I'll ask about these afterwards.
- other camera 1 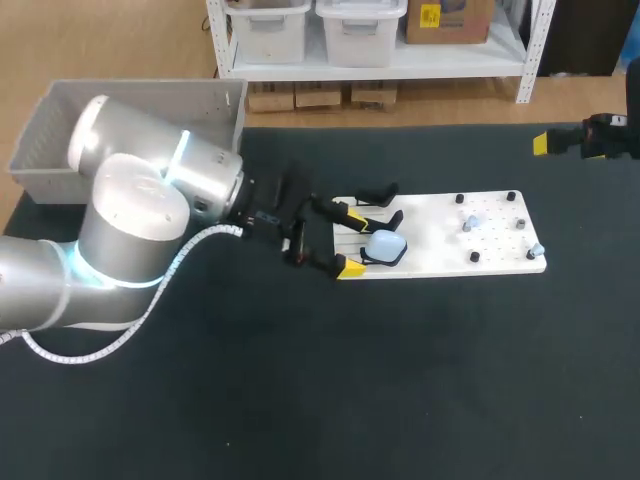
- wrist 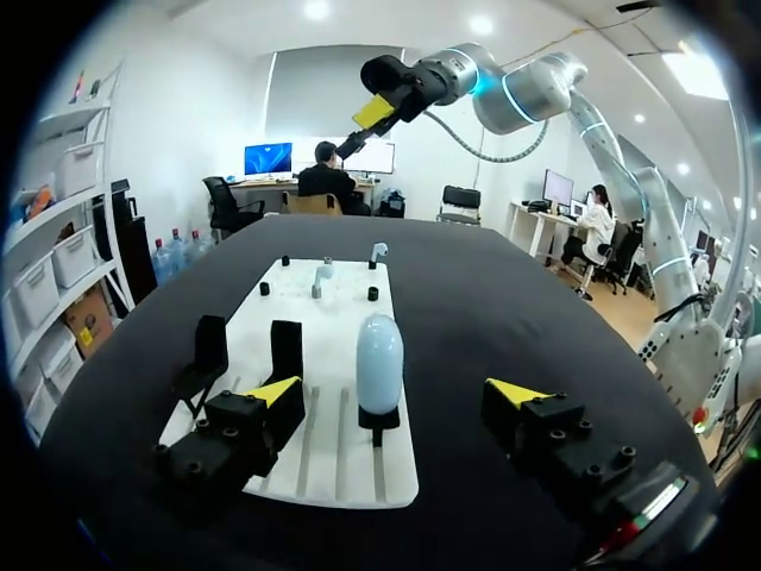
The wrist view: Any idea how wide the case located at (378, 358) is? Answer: 2.2 cm
